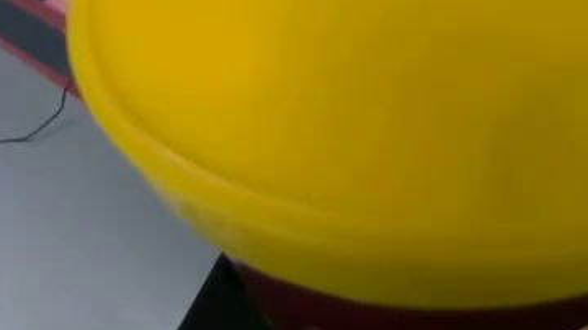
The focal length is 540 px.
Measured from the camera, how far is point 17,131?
159.7 cm

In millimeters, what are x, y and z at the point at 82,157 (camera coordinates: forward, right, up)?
(1511, -547, 22)

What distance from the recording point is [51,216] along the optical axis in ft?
4.831

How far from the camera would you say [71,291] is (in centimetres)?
137.1

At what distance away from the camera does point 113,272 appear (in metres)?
1.360

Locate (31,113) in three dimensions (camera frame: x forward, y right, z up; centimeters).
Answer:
(160.8, -71.6, 14.6)

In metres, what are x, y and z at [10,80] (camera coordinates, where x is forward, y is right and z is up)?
(1.672, -0.803, 0.245)

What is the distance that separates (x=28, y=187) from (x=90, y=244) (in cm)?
27.1

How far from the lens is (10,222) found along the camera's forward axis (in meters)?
1.502

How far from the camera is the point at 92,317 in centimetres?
132.8

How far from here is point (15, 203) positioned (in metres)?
1.521

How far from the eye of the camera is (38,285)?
140.5cm

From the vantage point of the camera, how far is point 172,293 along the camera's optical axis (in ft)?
4.255
